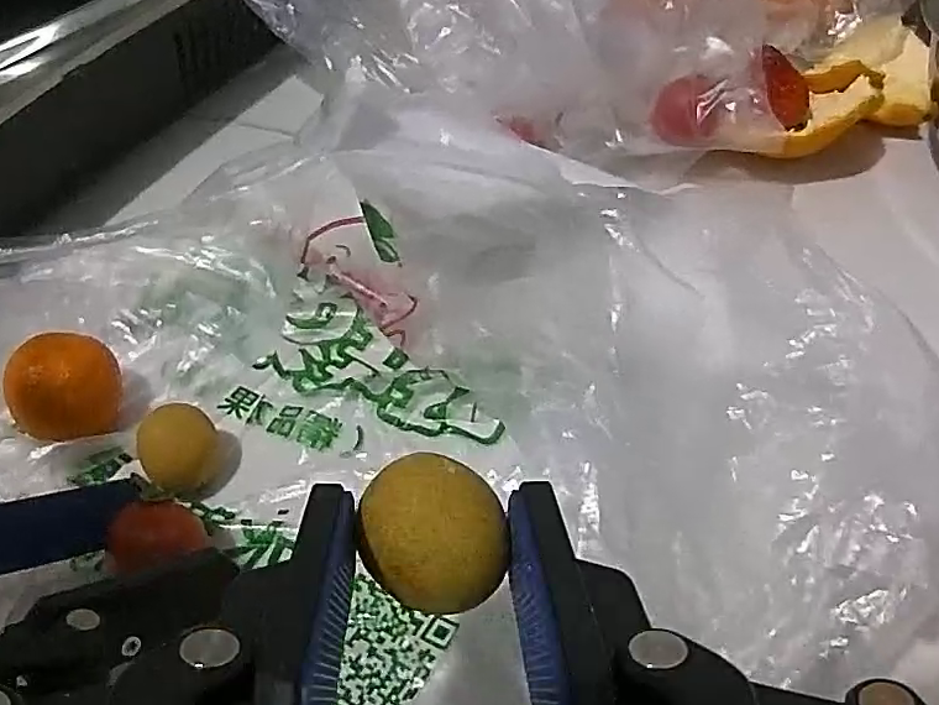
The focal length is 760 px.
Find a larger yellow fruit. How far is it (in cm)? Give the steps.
Pixel: (433, 534)
Edges: (374, 476), (491, 594)
Size in pixels = √((491 − 374)² + (594 − 476)²) = 166 px
Physical size ≈ 2.6 cm
Depth = focal length × physical size / size in pixels = 760 × 2.6 / 166 = 11.9 cm
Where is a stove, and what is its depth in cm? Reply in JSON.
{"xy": [45, 113], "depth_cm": 31.5}
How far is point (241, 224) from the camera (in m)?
0.263
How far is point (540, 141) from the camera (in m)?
0.284
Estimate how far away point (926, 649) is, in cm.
12.4
